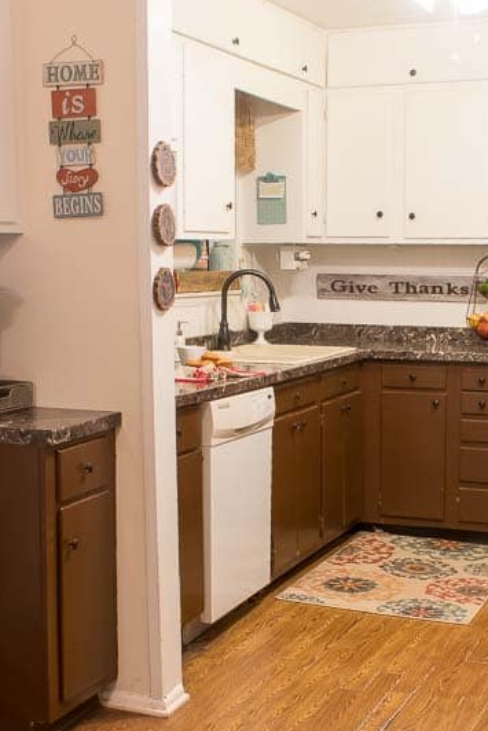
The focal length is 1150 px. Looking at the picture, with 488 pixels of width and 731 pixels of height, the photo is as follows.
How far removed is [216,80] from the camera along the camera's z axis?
4659 millimetres

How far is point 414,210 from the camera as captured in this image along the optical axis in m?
5.69

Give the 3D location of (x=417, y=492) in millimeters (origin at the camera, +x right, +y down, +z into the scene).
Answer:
(822, 604, 5414)

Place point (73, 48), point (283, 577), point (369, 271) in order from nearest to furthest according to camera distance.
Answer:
point (73, 48)
point (283, 577)
point (369, 271)

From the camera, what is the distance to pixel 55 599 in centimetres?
312

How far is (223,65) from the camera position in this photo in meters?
4.72

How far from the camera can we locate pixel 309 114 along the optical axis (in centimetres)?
567

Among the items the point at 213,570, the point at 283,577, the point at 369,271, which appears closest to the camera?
the point at 213,570

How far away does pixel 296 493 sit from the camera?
4696 mm

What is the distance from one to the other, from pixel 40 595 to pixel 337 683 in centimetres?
109

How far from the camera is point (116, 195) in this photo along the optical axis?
10.9ft

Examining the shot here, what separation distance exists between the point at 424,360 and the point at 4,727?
9.26ft

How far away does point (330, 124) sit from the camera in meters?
5.83

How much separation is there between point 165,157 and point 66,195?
0.31 m

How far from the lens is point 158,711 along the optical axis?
133 inches

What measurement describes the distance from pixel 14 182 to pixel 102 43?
0.47 metres

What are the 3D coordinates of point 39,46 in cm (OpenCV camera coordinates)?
(-59, -92, 338)

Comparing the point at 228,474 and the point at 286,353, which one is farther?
the point at 286,353

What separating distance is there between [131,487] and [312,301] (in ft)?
9.75

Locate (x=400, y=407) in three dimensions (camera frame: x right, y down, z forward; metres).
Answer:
(0.74, 0.20, 5.40)

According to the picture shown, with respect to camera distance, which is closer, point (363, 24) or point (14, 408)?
point (14, 408)

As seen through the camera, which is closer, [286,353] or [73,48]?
[73,48]

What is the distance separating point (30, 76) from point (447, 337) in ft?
10.0
